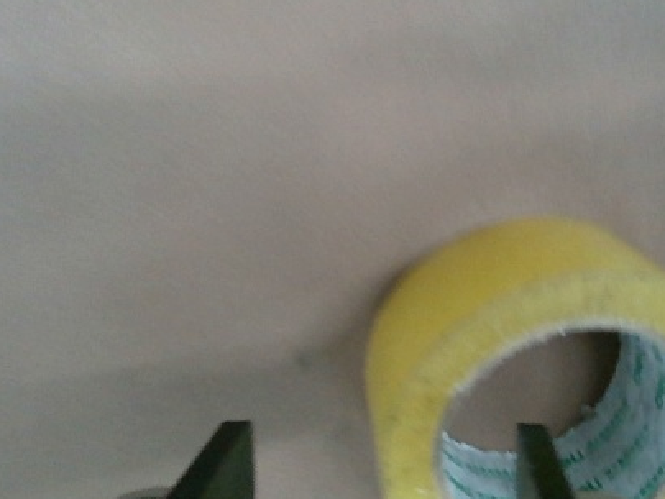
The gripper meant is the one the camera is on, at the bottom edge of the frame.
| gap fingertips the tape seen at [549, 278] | 67mm |
